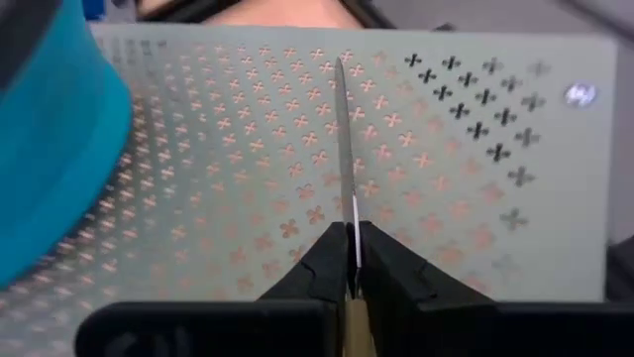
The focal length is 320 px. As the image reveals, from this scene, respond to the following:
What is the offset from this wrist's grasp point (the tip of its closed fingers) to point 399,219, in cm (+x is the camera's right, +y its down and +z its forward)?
(1.8, -0.5, 0.3)

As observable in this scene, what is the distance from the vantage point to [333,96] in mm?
147

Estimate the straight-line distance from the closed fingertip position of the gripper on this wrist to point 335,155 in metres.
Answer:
0.037

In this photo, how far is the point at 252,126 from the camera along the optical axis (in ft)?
0.494

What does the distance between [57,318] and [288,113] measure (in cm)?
13.1

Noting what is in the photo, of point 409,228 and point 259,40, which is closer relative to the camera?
point 409,228

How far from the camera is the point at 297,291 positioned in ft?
0.202

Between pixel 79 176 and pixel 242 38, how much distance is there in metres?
0.109

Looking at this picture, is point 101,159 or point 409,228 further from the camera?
point 101,159

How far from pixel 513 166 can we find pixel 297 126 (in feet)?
0.281

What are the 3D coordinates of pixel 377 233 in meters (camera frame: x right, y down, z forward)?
(0.018, 0.016, 0.095)

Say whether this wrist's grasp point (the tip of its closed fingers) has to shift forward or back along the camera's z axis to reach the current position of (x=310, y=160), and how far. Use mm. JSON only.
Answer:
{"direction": "forward", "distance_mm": 25}

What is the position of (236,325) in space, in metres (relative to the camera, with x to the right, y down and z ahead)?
(-0.009, 0.016, 0.035)

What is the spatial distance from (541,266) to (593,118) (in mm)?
57

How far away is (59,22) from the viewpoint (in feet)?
0.352

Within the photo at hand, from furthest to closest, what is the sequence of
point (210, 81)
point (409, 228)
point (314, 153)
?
1. point (210, 81)
2. point (314, 153)
3. point (409, 228)

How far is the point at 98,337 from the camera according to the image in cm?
3.6

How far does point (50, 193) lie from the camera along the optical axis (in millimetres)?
122

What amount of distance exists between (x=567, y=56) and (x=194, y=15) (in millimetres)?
564

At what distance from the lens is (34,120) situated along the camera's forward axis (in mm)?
106

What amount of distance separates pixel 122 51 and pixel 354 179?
18.3 centimetres

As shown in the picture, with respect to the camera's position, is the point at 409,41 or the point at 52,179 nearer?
the point at 52,179

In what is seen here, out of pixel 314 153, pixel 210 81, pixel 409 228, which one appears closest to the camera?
pixel 409 228

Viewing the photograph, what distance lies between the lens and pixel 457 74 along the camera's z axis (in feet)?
0.442

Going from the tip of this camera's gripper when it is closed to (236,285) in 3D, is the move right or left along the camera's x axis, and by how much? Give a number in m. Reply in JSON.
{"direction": "left", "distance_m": 0.041}

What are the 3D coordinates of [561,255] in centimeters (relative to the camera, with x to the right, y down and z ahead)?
(7.1, 2.2, 9.3)

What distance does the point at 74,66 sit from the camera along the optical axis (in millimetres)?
120
